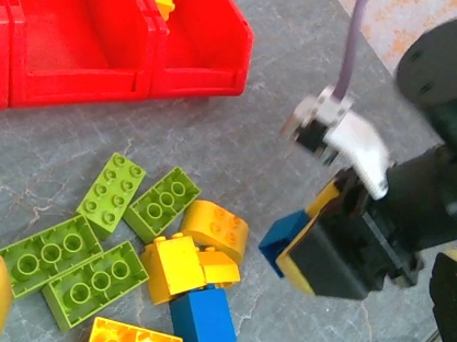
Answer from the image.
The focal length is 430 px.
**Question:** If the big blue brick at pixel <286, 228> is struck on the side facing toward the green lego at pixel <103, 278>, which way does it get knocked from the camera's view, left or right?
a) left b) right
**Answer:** b)

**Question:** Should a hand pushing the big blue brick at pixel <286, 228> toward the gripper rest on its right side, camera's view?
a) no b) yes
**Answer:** b)

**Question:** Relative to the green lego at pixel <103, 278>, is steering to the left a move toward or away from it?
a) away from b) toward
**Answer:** b)

